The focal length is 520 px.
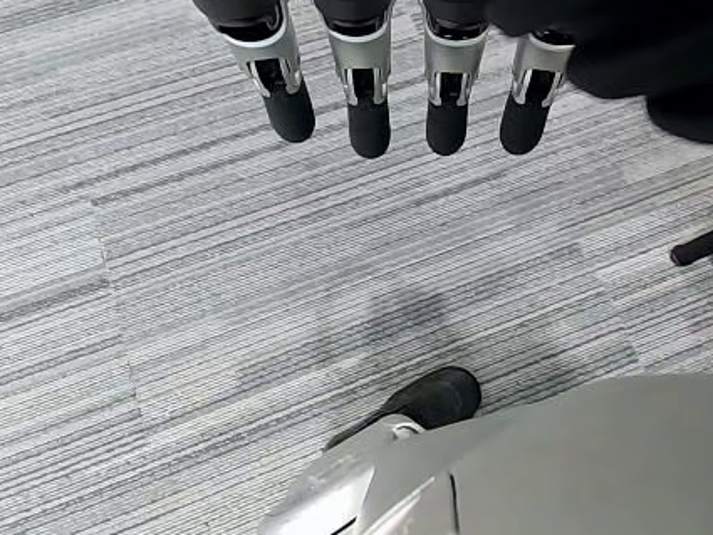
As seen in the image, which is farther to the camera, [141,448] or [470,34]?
[141,448]

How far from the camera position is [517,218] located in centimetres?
59.9

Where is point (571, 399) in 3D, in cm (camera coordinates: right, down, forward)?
(5.1, 3.2, 12.3)

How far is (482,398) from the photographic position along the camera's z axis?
56.0 cm

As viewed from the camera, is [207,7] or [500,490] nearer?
[207,7]

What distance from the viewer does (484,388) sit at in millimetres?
561

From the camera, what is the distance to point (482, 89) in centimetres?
63.8

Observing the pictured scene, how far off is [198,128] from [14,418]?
1.192ft

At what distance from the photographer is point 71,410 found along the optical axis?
1.870ft

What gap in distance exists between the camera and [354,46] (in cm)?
13.7

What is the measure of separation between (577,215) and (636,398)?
0.54 meters

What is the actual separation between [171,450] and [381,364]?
229 millimetres

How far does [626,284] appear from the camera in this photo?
0.58 meters

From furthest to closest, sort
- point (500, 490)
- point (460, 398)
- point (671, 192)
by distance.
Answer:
point (671, 192)
point (460, 398)
point (500, 490)

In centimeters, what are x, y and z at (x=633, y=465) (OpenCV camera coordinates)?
(5.1, 3.7, 9.6)

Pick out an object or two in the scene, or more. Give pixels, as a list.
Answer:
- carpet (14, 235)

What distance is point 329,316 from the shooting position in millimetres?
582

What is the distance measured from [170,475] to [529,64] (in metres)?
0.54
